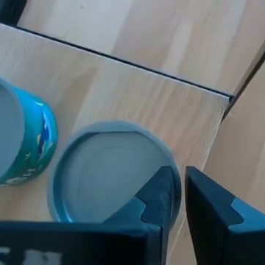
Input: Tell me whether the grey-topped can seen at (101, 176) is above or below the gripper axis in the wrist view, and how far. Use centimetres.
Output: I'd say 1.0 centimetres down.
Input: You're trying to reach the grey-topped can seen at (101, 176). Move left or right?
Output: Left for the grey-topped can seen at (101, 176).
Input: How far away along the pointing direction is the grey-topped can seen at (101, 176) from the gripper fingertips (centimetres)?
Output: Approximately 1.7 centimetres.
